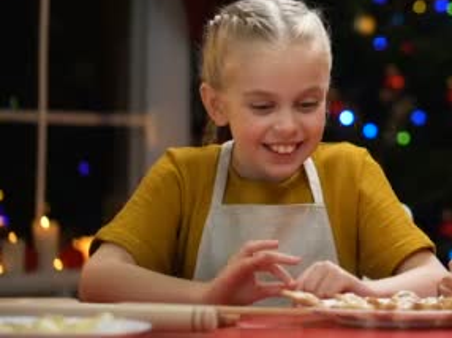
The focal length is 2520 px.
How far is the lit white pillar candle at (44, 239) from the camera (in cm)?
766.0
